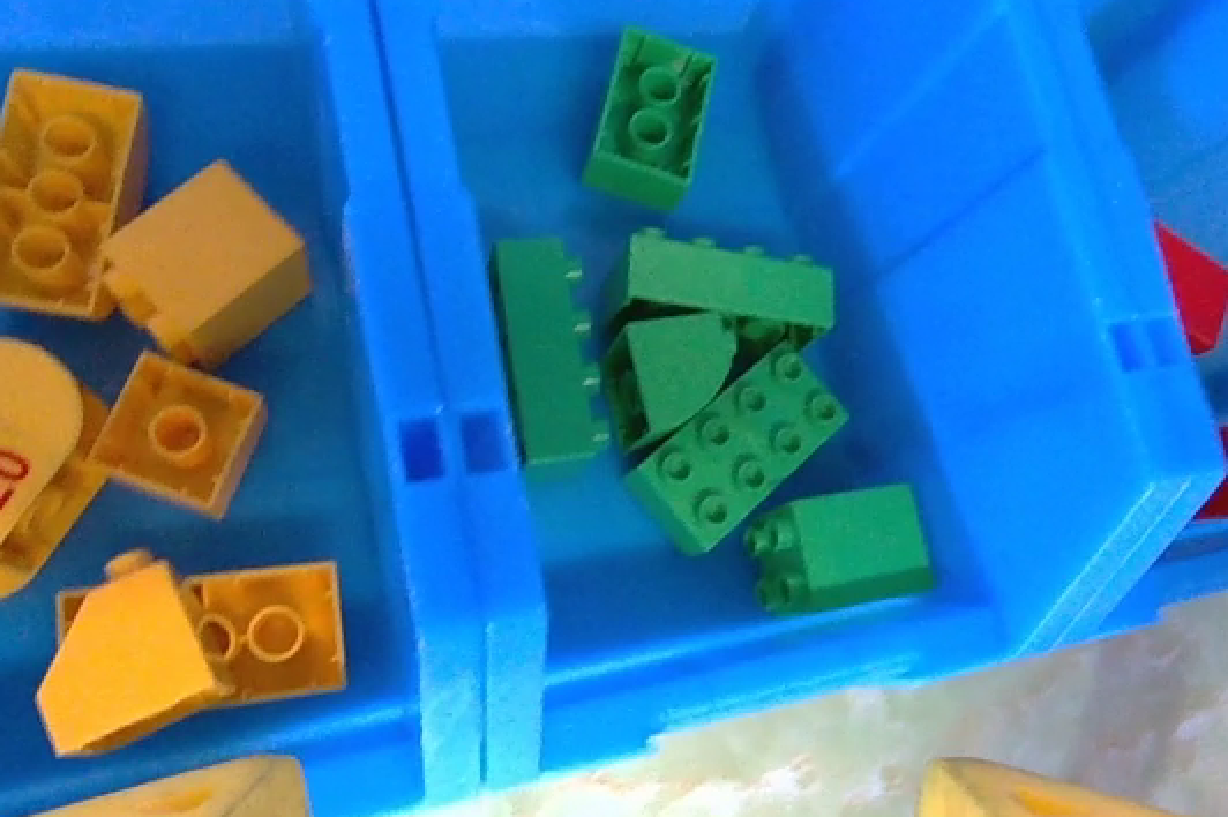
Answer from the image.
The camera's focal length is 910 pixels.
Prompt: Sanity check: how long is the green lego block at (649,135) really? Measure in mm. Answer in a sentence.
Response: The estimated length of the green lego block at (649,135) is 52 mm.

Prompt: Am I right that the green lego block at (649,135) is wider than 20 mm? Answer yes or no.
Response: Yes.

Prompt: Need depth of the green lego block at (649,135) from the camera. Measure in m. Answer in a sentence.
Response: The estimated depth of the green lego block at (649,135) from the camera is 0.286 m.

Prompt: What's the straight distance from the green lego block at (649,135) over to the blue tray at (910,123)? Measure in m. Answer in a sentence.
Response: The direct distance between the green lego block at (649,135) and the blue tray at (910,123) works out to 0.080 m.

